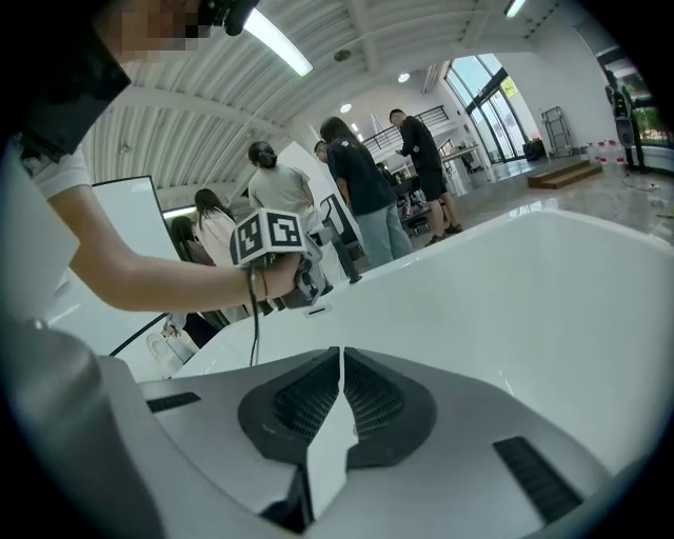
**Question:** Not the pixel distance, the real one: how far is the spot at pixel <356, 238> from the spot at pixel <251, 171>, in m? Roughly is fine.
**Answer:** 2.6 m

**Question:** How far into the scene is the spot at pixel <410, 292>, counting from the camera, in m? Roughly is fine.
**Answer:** 0.4 m

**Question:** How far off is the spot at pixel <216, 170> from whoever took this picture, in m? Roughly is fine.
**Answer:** 2.2 m

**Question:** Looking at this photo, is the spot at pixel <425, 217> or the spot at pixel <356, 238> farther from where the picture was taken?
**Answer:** the spot at pixel <356, 238>

